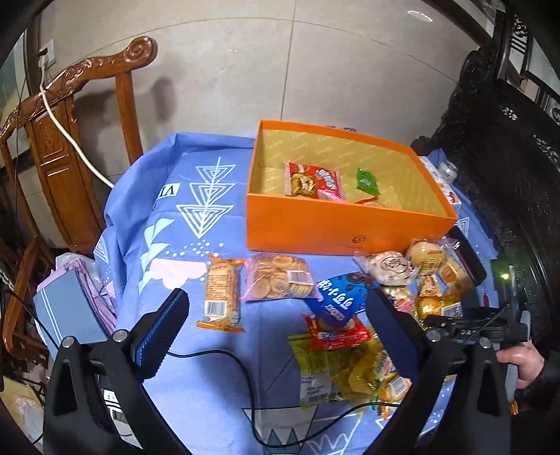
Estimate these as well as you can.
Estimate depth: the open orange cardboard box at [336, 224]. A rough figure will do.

27 cm or so.

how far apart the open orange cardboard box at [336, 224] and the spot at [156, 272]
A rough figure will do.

Roughly 27 cm in a straight line.

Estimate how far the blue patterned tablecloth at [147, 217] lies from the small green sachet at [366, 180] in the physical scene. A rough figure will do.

Just about 47 cm.

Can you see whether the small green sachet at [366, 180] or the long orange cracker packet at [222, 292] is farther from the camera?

I think the small green sachet.

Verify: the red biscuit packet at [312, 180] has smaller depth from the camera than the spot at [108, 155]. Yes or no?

Yes

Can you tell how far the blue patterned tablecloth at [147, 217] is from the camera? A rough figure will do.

Roughly 38 cm.

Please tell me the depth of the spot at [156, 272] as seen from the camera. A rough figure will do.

28 cm.

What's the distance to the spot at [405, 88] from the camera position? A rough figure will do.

That's 41 cm.

